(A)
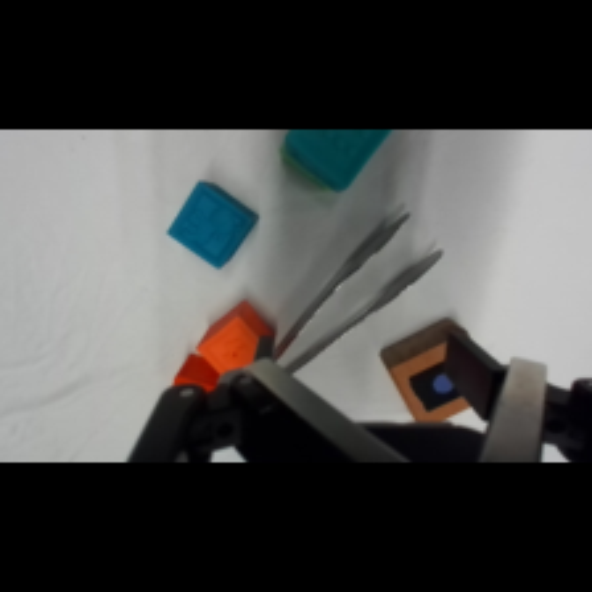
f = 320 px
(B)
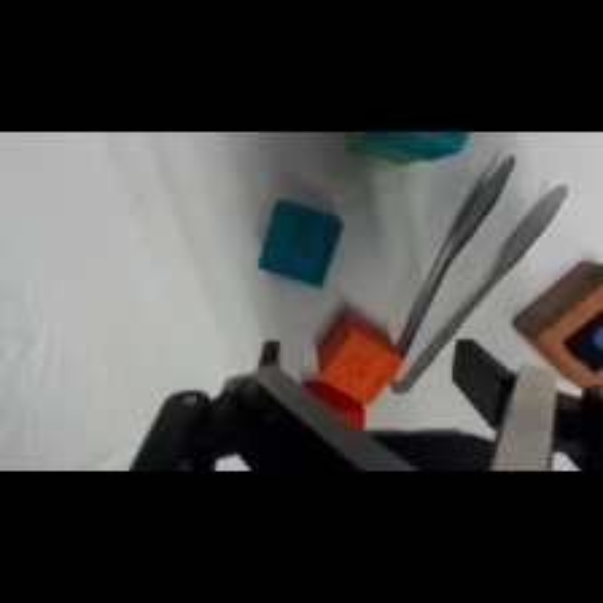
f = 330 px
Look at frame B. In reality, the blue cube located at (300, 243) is 53 mm wide.
